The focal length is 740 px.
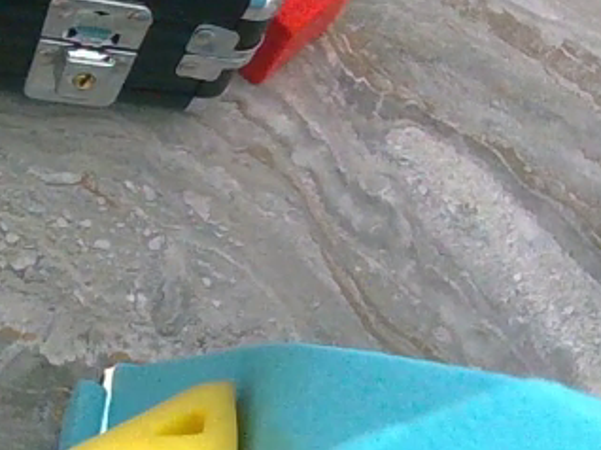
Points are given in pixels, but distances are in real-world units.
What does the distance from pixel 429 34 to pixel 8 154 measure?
206 millimetres

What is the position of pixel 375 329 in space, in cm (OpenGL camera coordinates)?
(2.2, -3.2, -23.5)

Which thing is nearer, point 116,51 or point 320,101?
point 116,51

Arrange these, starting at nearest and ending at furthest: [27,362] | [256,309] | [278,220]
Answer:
[27,362] → [256,309] → [278,220]

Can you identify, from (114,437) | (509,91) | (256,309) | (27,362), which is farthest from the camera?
(509,91)

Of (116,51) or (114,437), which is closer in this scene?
(114,437)

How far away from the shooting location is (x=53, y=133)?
214mm

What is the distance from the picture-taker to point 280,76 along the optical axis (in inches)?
10.82

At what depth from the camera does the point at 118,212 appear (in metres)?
0.211

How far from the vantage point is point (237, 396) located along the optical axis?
0.090 m

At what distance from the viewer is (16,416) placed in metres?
0.170

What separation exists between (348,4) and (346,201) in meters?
0.108

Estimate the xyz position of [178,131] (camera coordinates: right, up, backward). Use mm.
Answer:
(-40, 30, -237)

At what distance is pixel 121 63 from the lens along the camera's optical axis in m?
0.199

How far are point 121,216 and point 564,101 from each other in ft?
0.781

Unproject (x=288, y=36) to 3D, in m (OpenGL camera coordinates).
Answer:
(-0.004, 0.063, -0.246)

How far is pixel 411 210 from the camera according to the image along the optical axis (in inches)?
10.66

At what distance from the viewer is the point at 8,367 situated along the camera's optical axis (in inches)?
6.90

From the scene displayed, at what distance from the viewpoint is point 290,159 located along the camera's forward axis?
25.5cm

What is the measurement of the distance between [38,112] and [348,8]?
0.512 ft

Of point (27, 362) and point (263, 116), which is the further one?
point (263, 116)

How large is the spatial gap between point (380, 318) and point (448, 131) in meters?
0.101

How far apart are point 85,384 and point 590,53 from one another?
32.8 cm
